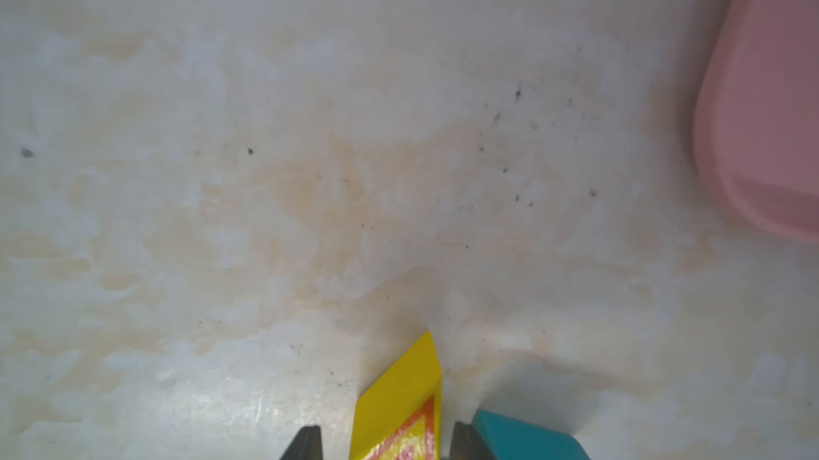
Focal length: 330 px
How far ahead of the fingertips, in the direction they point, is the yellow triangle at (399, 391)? around 0.014 m
